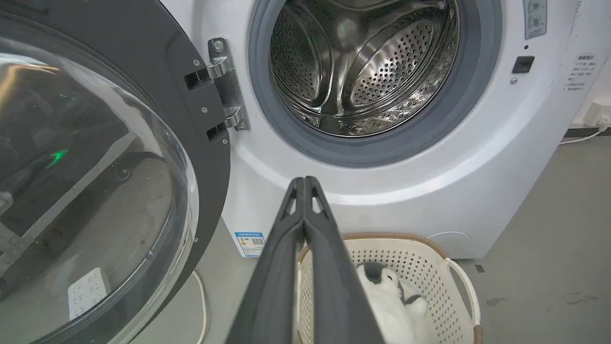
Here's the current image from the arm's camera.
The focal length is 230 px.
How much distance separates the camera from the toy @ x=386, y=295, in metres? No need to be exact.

0.48

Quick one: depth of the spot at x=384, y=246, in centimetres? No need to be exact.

54

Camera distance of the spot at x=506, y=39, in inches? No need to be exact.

12

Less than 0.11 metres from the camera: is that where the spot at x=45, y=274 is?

no

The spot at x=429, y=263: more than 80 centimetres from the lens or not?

no

